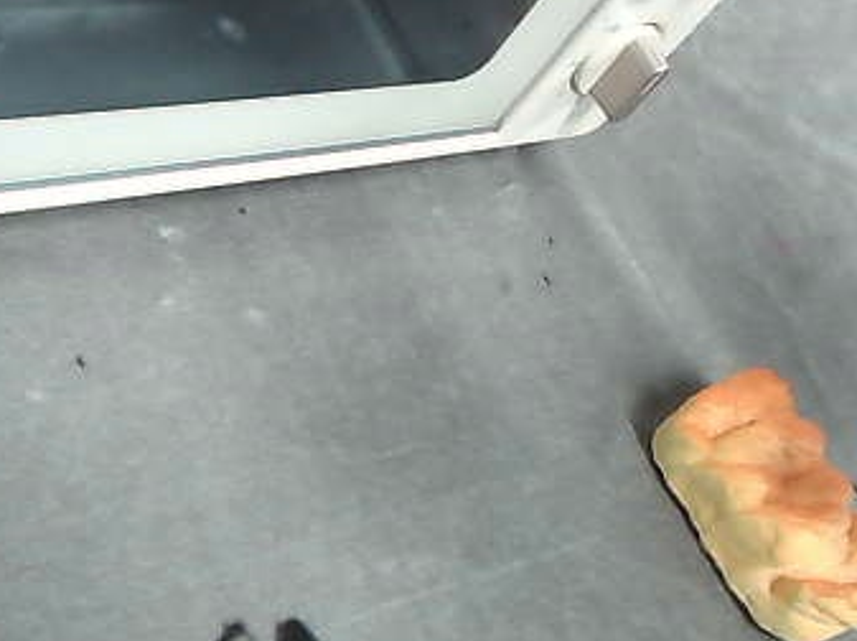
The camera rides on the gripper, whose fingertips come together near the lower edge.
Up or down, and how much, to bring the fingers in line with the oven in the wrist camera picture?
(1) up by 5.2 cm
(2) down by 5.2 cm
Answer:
1
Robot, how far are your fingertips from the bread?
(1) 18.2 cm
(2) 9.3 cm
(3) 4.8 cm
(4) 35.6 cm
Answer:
4
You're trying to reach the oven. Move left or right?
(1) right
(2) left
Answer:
2
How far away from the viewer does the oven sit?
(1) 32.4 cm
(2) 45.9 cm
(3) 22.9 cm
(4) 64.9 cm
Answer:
2
